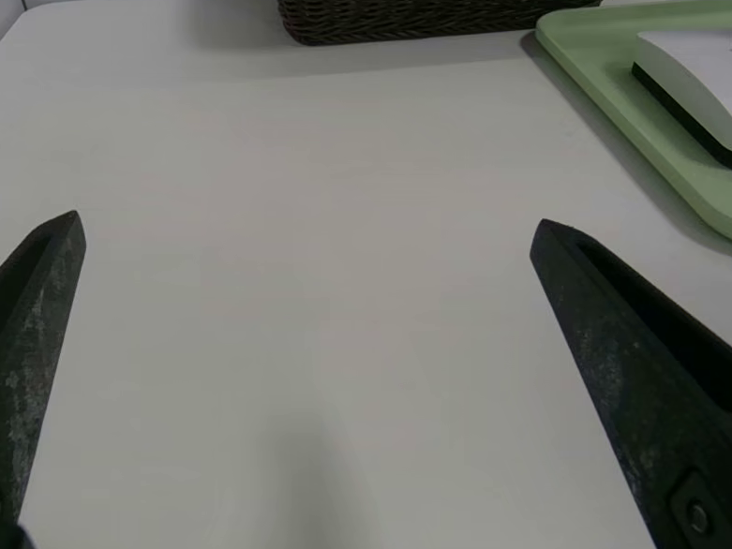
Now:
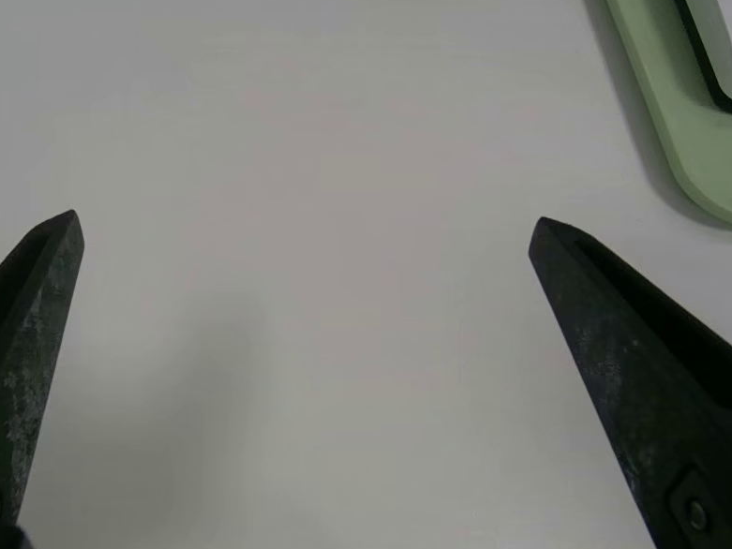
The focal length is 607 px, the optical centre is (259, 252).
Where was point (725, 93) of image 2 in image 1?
[729, 149]
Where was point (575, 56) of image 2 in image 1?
[570, 138]
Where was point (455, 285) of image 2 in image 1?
[481, 319]
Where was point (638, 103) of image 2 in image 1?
[644, 169]
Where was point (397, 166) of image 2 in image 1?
[404, 221]
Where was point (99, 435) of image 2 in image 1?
[48, 480]
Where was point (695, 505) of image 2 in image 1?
on the gripper
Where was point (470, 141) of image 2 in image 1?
[477, 201]
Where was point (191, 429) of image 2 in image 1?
[165, 472]
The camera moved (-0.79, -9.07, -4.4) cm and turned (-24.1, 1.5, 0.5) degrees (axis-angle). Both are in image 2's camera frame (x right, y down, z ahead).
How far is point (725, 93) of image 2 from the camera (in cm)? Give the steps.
Match in image 1: (729, 149)
Lens distortion: too large to triangulate
Depth by eye: about 29.8 cm
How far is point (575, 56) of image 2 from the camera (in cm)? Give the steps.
Match in image 1: (570, 138)
Lens distortion: small
Without the rotation = (570, 138) rotated by (24.1, -1.5, -0.5) degrees = (606, -168)
Shift in y = -168 - 56 = -224 px
Pixels from centre = -168 - 252 = -420 px
Depth = (focal length * move down - pixels from centre * move ahead) / shift = (607 * (-9.07) - (-420) * (-4.4)) / (-224) = (-5505.49 - 1848) / (-224) = -7353.49 / (-224) = 32.8 cm
